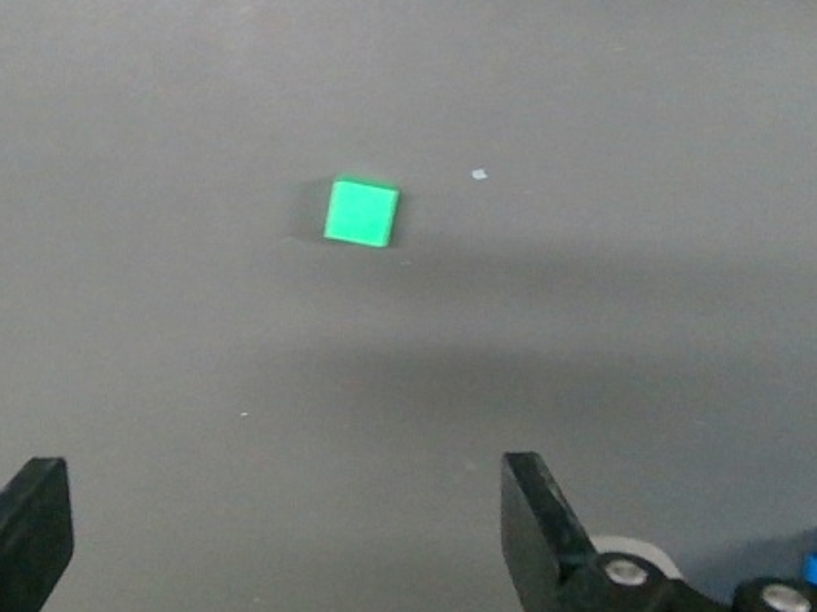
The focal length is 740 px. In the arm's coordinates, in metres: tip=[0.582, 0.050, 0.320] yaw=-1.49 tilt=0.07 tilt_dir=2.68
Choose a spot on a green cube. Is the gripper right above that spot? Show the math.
Green cube: pixel (360, 217)
Where the gripper would land: (338, 245)
Gap right in the image ≈ 0.015 m
Gap up in the image ≈ 0.022 m
Image right, in the arm's axes = (cos(yaw), sin(yaw)) = (cos(-1.49), sin(-1.49)) = (0.081, -0.997)
Image up, in the arm's axes = (-sin(yaw), cos(yaw)) = (0.997, 0.081)
Move = gap right × image right + gap up × image up = 0.015 × (0.081, -0.997) + 0.022 × (0.997, 0.081) = (0.023, -0.013) m
New position = tip + move = (0.582, 0.050) + (0.023, -0.013) = (0.605, 0.037) m
Length of the move = √(0.023² + (-0.013)²) = 0.026 m
Lined up (within 0.02 m)? 0.026 ≥ 0.02, so no
